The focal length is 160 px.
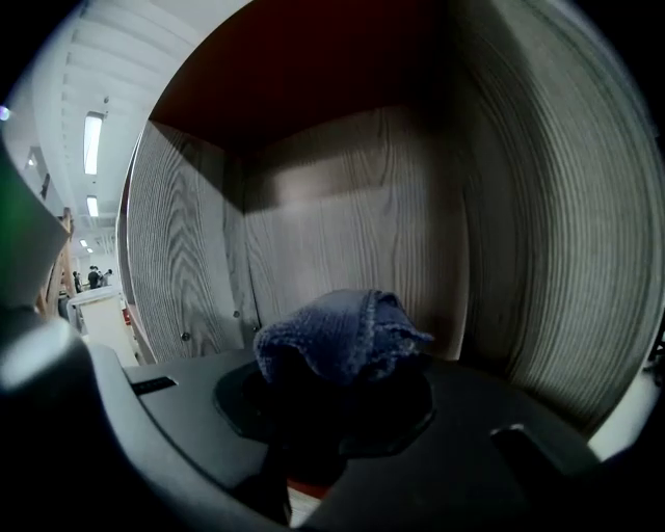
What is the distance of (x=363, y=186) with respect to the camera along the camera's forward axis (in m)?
0.14

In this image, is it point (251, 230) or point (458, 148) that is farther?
point (251, 230)

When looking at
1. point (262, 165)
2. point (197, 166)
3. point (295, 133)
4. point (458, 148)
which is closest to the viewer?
point (458, 148)

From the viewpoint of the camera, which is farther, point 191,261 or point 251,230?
point 251,230

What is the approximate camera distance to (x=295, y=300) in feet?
0.59

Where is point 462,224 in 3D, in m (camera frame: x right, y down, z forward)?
(0.114, -0.032, 0.111)

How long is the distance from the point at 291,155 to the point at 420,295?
0.672ft

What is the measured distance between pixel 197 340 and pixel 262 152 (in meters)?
0.23

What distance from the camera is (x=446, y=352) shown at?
127 millimetres

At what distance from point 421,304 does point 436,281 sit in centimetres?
2.6

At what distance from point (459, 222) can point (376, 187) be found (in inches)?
3.22

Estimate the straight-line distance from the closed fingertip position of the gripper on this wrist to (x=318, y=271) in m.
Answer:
0.07

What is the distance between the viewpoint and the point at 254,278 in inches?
7.81

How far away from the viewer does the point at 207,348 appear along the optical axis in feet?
0.41

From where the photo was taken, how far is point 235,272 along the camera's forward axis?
176 mm

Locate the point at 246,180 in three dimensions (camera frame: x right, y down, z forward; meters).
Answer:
(-0.114, -0.111, 0.185)

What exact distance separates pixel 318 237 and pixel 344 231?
29 millimetres

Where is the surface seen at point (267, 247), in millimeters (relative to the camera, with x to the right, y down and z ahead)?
(-78, -17, 186)

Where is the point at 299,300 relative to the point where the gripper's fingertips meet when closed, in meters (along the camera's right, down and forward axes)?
(-0.029, -0.007, 0.072)

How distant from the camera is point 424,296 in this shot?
0.13m

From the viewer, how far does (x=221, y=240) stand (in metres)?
0.16

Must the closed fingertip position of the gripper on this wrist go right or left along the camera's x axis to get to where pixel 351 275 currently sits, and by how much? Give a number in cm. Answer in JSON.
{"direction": "right", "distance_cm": 2.8}

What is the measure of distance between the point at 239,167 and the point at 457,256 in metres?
0.28

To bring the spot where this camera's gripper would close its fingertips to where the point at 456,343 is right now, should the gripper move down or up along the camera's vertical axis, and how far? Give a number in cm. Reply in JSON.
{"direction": "down", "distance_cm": 2.8}

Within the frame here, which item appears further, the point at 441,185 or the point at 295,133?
the point at 295,133

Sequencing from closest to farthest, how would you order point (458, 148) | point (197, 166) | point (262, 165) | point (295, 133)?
1. point (458, 148)
2. point (197, 166)
3. point (295, 133)
4. point (262, 165)

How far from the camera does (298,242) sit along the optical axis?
0.17m
